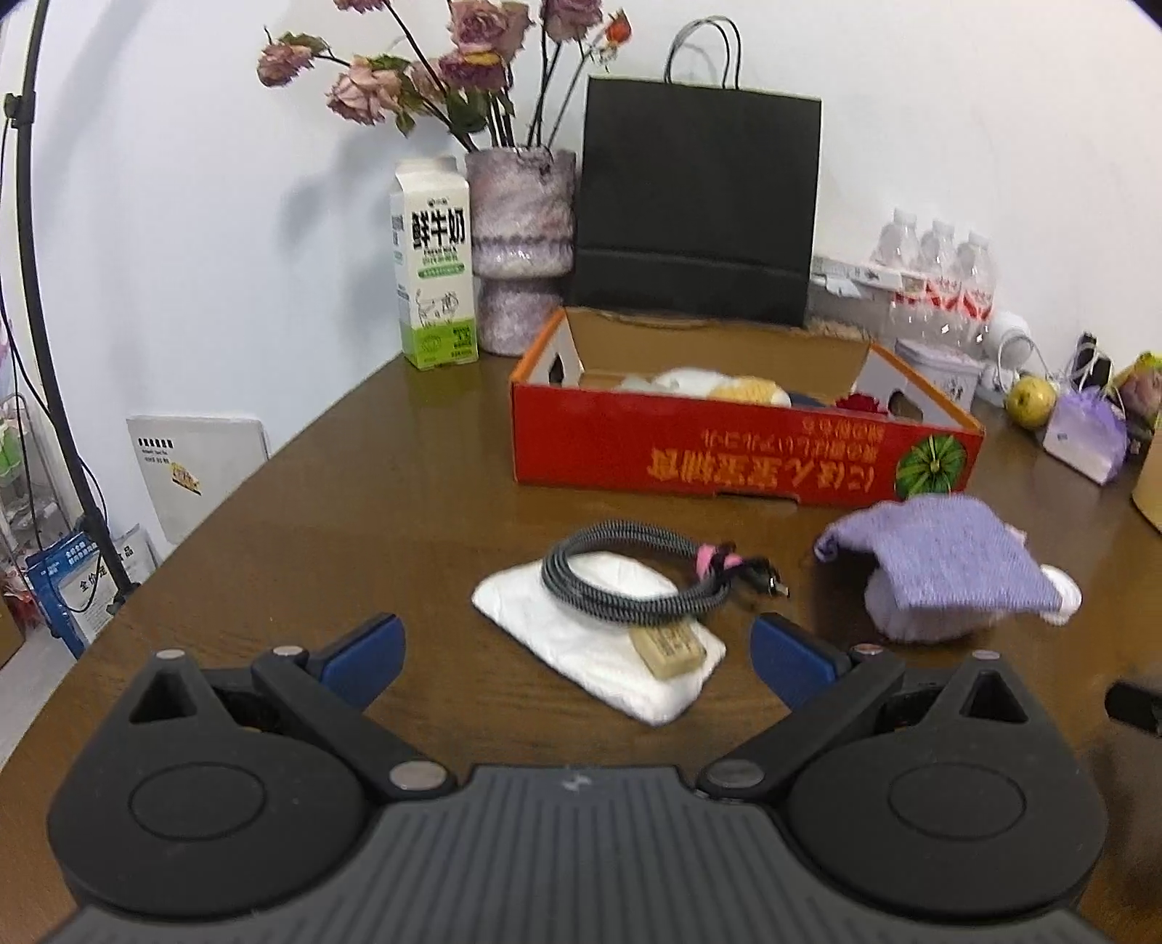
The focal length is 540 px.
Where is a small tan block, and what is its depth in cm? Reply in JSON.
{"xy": [667, 650], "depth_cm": 21.4}
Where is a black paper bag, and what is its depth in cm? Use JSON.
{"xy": [696, 203], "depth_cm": 51.4}
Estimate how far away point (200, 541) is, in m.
0.29
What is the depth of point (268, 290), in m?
0.73
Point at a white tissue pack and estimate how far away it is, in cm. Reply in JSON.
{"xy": [581, 640], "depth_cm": 23.0}
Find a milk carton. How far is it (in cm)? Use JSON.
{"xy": [433, 268], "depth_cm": 53.3}
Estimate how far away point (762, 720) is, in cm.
20.3
